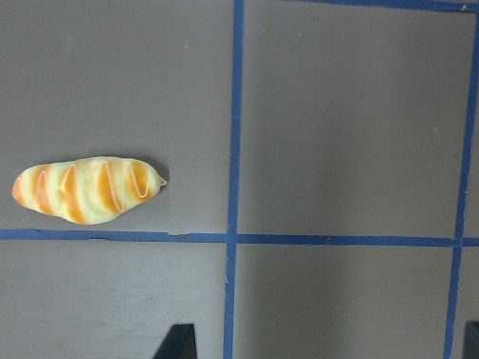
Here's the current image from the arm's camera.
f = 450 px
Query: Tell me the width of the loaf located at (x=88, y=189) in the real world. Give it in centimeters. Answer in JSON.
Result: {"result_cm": 6.1}
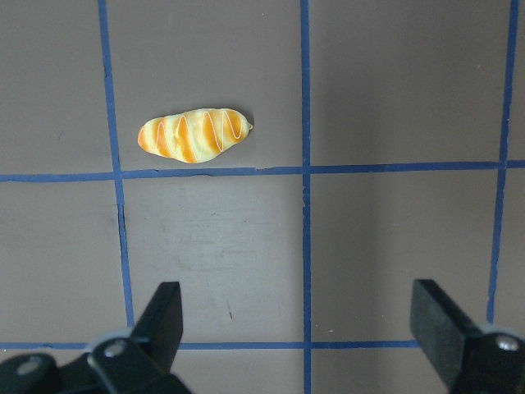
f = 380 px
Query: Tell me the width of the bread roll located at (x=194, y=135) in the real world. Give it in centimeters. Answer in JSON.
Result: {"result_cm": 6.2}
